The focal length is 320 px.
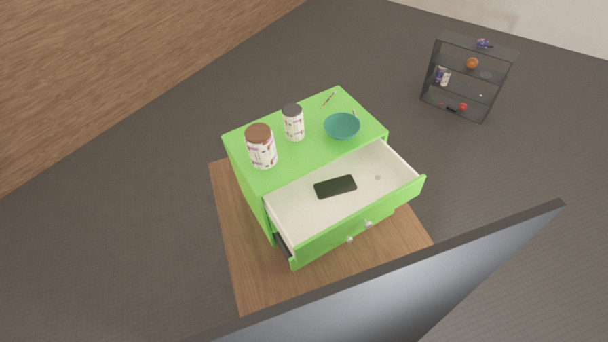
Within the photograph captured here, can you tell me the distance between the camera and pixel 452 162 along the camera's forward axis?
2560 mm

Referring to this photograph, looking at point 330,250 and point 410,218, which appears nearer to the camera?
point 330,250

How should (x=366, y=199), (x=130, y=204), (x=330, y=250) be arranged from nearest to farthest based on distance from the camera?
(x=366, y=199) < (x=330, y=250) < (x=130, y=204)

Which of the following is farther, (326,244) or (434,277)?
(326,244)

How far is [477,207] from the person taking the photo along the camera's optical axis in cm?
230.2

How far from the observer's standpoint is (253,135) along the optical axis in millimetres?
939

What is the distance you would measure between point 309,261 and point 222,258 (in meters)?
1.182

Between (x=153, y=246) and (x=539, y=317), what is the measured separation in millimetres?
2461

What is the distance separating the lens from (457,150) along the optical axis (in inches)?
103.68

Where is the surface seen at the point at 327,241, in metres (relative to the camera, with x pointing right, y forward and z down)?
(0.068, 0.941, 0.205)

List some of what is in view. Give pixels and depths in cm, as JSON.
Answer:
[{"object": "phone", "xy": [334, 186], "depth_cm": 110.1}, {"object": "jar", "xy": [260, 145], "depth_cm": 93.8}, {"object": "bowl", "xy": [342, 126], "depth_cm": 112.0}, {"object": "can", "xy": [293, 122], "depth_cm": 101.8}]

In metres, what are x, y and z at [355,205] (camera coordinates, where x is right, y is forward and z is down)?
(0.170, 1.059, 0.115)

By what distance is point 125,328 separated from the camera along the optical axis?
6.411ft

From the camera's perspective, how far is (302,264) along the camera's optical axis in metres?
1.172

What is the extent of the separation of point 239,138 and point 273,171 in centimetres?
19.9

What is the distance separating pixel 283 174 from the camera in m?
1.015

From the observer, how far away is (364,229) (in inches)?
49.57

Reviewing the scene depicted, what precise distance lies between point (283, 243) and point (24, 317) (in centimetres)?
196.4
